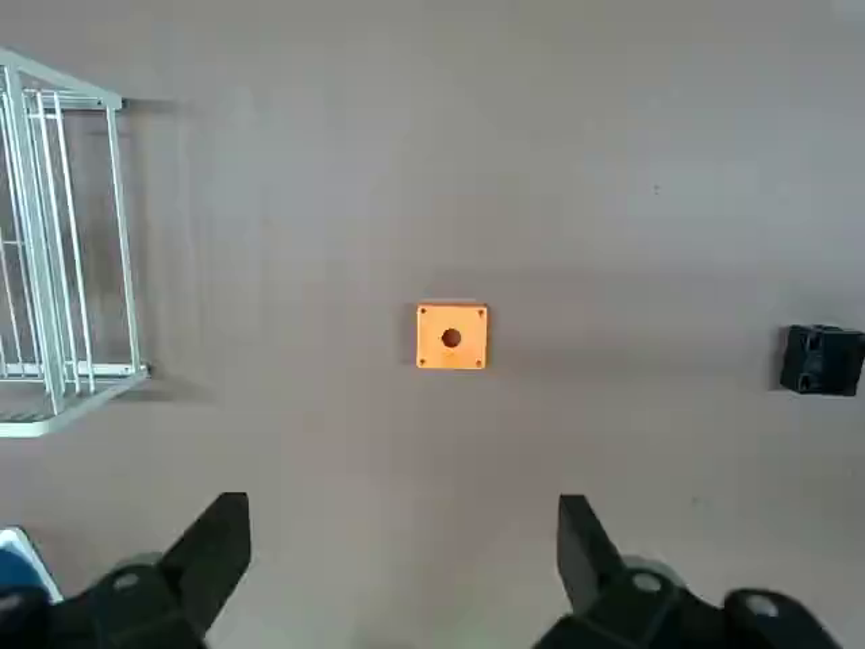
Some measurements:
The orange box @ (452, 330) is located 438 millimetres from the end effector's fingertips.
